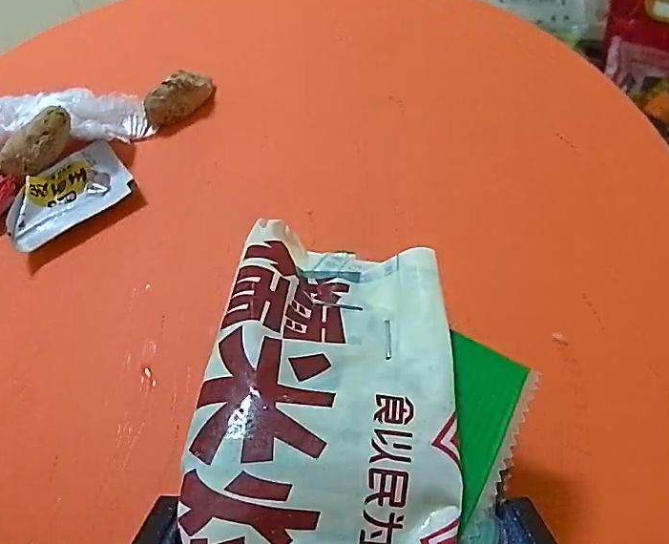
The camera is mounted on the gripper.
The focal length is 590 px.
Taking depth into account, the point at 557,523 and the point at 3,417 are 17.8 cm apart.
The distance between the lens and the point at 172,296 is 19.9 cm.
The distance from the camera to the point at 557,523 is 13.0 cm.
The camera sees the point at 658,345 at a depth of 16.0 cm.
